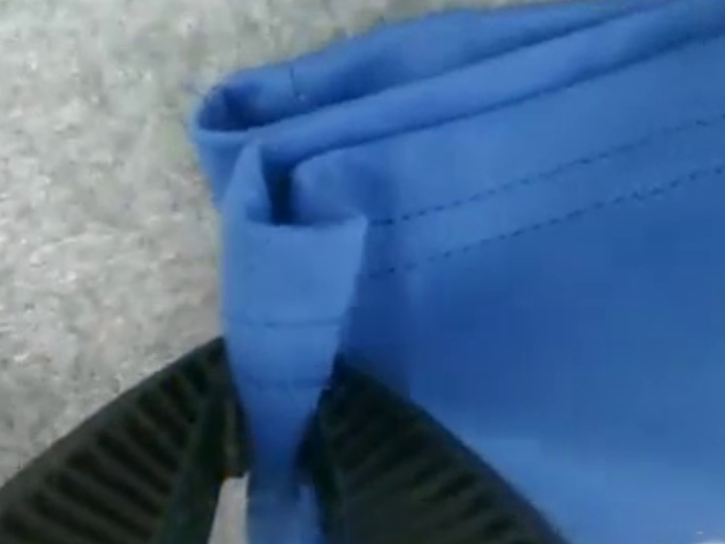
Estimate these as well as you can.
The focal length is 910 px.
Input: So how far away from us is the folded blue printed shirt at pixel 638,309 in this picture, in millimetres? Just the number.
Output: 135
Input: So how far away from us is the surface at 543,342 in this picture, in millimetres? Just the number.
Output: 137
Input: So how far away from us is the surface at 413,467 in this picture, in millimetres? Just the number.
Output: 105
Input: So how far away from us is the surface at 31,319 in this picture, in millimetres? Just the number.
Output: 147
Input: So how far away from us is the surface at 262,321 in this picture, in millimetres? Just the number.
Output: 112
